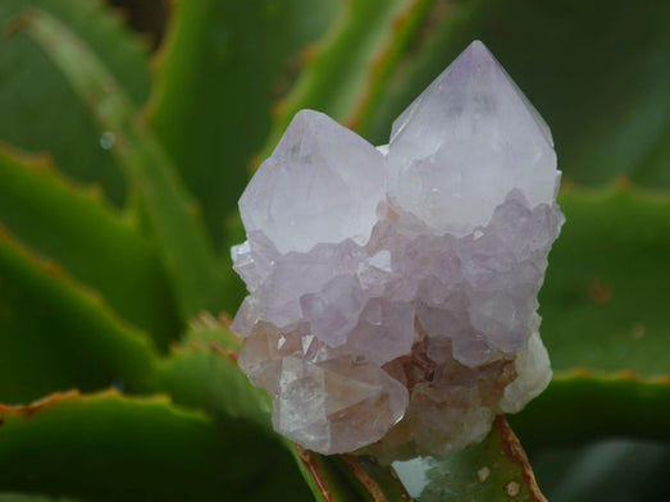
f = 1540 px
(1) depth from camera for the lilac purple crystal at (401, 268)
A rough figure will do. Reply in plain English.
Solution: Along the camera's viewing axis, the lilac purple crystal at (401, 268) is 21 cm out.
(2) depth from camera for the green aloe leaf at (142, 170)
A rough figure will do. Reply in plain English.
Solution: Along the camera's viewing axis, the green aloe leaf at (142, 170) is 32 cm out.
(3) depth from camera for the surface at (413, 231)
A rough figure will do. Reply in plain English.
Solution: Along the camera's viewing axis, the surface at (413, 231) is 21 cm out.
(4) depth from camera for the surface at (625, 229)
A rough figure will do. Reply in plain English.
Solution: Along the camera's viewing axis, the surface at (625, 229) is 31 cm out.
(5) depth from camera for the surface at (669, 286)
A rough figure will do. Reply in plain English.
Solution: Along the camera's viewing axis, the surface at (669, 286) is 31 cm out.
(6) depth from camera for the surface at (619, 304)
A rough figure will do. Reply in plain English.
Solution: Along the camera's viewing axis, the surface at (619, 304) is 31 cm out.
